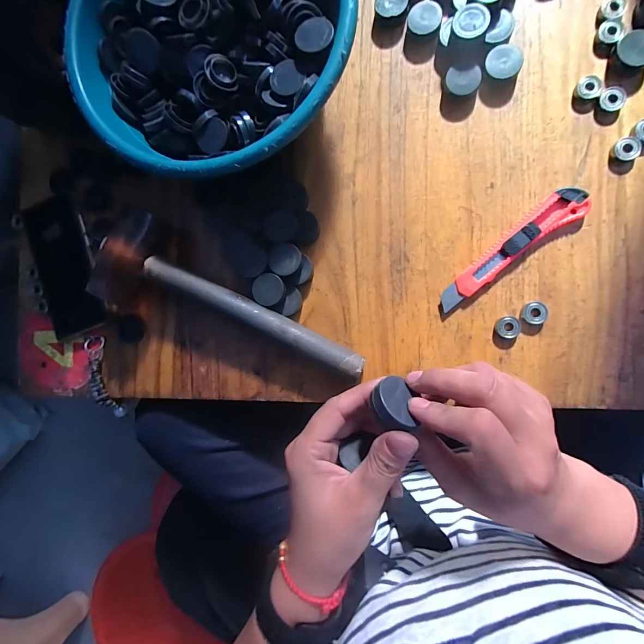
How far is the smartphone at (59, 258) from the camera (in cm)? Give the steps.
Edges: (46, 198), (84, 332)
Actual size parallel to the image plane ≈ 16.2 cm
Size in the image = √((84 - 46)² + (332 - 198)²) = 139 px
Focal length ≈ 350 px
Depth = focal length × actual size / size in the image = 350 × 16.2 / 139 = 40.8 cm
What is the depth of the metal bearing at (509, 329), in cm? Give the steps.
Edges: (493, 328), (521, 328)
Actual size parallel to the image plane ≈ 2.6 cm
Size in the image = 521 - 493 = 28 px
Depth = focal length × actual size / size in the image = 350 × 2.6 / 28 = 32.5 cm
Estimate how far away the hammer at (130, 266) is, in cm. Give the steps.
Edges: (91, 274), (363, 358)
Actual size parallel to the image plane ≈ 28.7 cm
Size in the image = √((363 - 91)² + (358 - 274)²) = 285 px
Depth = focal length × actual size / size in the image = 350 × 28.7 / 285 = 35.2 cm
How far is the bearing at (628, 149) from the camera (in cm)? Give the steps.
Edges: (611, 149), (641, 149)
Actual size parallel to the image plane ≈ 2.7 cm
Size in the image = 641 - 611 = 30 px
Depth = focal length × actual size / size in the image = 350 × 2.7 / 30 = 31.5 cm
